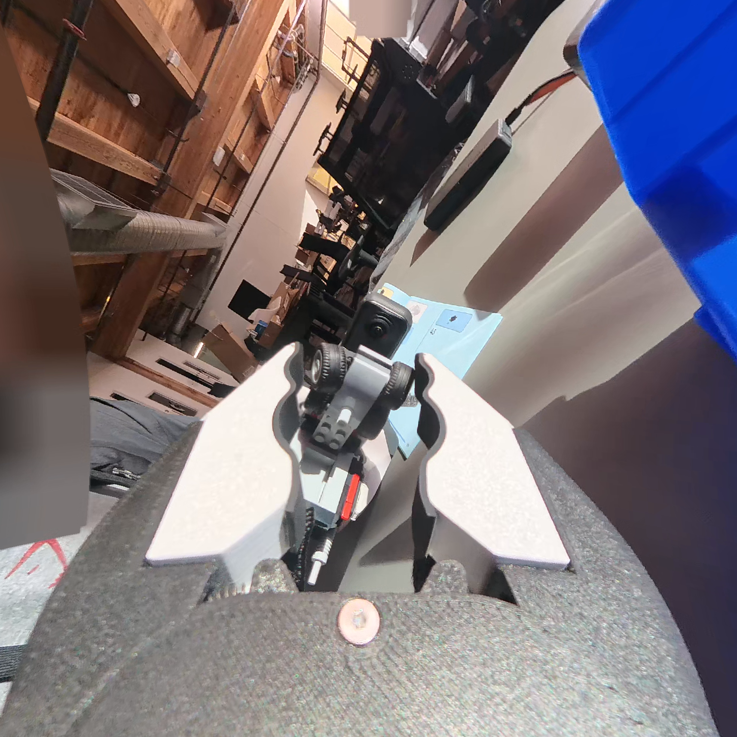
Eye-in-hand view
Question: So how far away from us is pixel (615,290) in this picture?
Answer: 7.1 inches

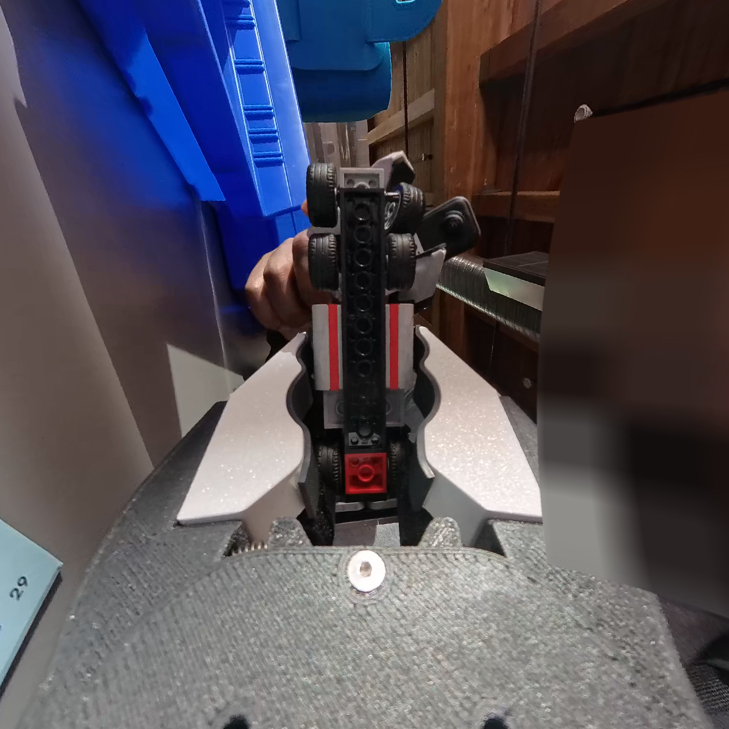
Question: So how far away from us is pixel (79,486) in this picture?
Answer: 3.2 inches

